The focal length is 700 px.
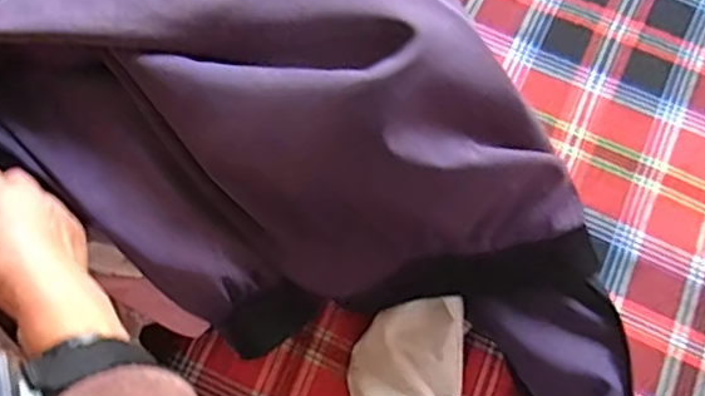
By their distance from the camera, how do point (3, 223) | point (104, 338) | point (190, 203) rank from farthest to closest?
1. point (190, 203)
2. point (3, 223)
3. point (104, 338)

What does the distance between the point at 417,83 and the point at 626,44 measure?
381 millimetres

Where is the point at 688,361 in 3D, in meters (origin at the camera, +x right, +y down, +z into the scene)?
(0.297, 0.146, 0.628)

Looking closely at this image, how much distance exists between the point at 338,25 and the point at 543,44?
0.34m

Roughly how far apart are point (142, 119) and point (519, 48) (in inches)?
15.97

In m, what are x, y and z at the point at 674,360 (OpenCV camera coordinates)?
(0.286, 0.145, 0.630)

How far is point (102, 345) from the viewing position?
377 mm

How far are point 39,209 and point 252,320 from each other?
0.16m

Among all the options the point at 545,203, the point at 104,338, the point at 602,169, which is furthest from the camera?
the point at 602,169

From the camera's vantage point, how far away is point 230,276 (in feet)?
1.58

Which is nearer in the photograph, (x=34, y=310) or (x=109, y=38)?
(x=34, y=310)

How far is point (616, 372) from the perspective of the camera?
56.6 cm

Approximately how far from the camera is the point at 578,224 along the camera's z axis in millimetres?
561

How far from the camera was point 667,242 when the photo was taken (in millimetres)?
665

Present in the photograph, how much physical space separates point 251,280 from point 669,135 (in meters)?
0.45

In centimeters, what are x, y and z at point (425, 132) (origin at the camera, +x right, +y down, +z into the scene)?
(4.8, -4.3, 46.5)

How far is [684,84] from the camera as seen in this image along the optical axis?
0.72 meters

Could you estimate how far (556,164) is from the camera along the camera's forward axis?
1.735 ft

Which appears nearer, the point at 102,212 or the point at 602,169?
the point at 102,212

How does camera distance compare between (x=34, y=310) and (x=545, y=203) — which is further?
(x=545, y=203)

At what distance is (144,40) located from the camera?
0.46 meters

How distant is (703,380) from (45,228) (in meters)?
0.56

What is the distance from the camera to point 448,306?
58.5 cm
